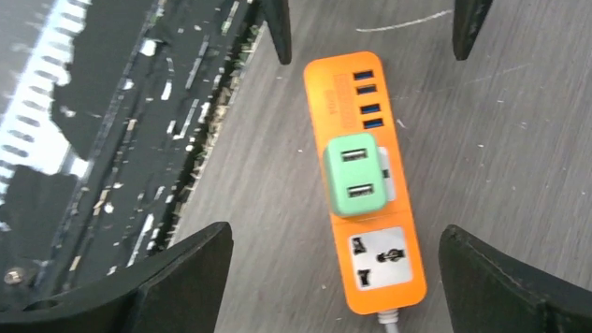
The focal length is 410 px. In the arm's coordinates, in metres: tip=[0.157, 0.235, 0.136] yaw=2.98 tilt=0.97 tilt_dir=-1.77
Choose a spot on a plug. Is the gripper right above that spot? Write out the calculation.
Plug: pixel (355, 174)
Going straight down, the gripper lands at: (324, 228)
Gap right in the picture ≈ 0.014 m
Gap up in the picture ≈ 0.028 m
Picture right, in the arm's axes = (cos(yaw), sin(yaw)) = (cos(2.98), sin(2.98)) = (-0.987, 0.161)
Picture up, in the arm's axes = (-sin(yaw), cos(yaw)) = (-0.161, -0.987)
Move = gap right * picture right + gap up * picture up = 0.014 * (-0.987, 0.161) + 0.028 * (-0.161, -0.987) = (-0.018, -0.025) m
Target = tip + move = (0.157, 0.235) + (-0.018, -0.025) = (0.139, 0.210) m
Distance to move = sqrt((-0.018)^2 + (-0.025)^2) = 0.031 m
Lined up (within 0.02 m)? 0.031 >= 0.02, so no
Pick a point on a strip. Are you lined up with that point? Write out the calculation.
Strip: pixel (368, 264)
Going straight down, the gripper lands at: (324, 228)
Gap right in the picture ≈ 0.026 m
Gap up in the picture ≈ -0.021 m
Picture right, in the arm's axes = (cos(yaw), sin(yaw)) = (cos(2.98), sin(2.98)) = (-0.987, 0.161)
Picture up, in the arm's axes = (-sin(yaw), cos(yaw)) = (-0.161, -0.987)
Move = gap right * picture right + gap up * picture up = 0.026 * (-0.987, 0.161) + (-0.021) * (-0.161, -0.987) = (-0.022, 0.025) m
Target = tip + move = (0.157, 0.235) + (-0.022, 0.025) = (0.135, 0.260) m
Distance to move = sqrt((-0.022)^2 + 0.025^2) = 0.033 m
Lined up (within 0.02 m)? 0.033 >= 0.02, so no
